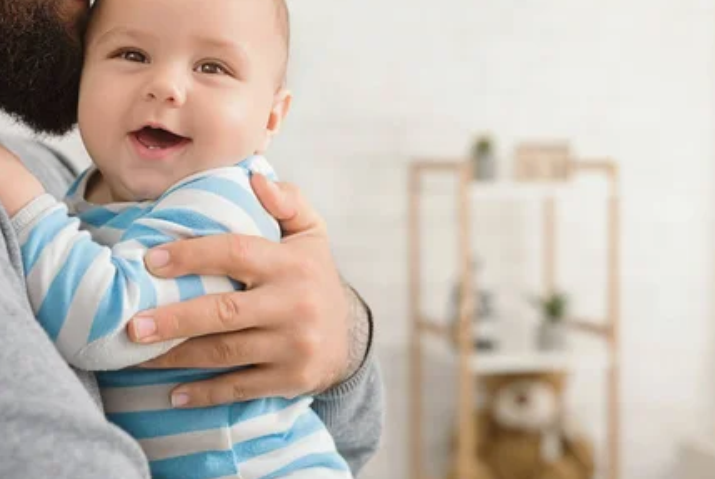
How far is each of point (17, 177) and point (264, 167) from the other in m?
0.31

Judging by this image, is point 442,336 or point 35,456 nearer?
point 35,456

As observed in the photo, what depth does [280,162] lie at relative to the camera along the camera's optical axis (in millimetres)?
3309

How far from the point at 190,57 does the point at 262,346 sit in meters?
0.34

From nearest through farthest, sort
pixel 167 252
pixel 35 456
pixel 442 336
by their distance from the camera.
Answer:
pixel 35 456 < pixel 167 252 < pixel 442 336

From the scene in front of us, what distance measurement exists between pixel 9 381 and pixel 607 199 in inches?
116

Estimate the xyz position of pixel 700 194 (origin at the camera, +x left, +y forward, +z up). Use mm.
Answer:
(-1077, 3645, 142)

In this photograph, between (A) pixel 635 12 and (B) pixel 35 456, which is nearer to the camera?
(B) pixel 35 456

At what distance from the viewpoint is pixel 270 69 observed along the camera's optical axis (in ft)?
4.29

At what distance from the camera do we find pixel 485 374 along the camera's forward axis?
341cm

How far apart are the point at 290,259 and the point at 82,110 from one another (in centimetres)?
29

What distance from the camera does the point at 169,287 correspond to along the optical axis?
1069 mm

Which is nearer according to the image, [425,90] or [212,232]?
[212,232]

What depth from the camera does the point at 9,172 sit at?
1.04m

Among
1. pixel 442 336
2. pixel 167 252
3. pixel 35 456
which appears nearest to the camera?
pixel 35 456

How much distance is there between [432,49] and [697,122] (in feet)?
2.95

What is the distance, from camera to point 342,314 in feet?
4.16

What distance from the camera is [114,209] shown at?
1.21 meters

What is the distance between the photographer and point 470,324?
314cm

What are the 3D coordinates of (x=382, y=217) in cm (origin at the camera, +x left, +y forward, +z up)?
(-7, 338, 6)

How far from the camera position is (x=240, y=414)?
3.67 ft

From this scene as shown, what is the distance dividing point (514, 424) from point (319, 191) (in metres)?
0.87

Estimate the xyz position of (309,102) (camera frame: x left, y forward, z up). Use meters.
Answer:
(0.14, 3.30, 0.40)
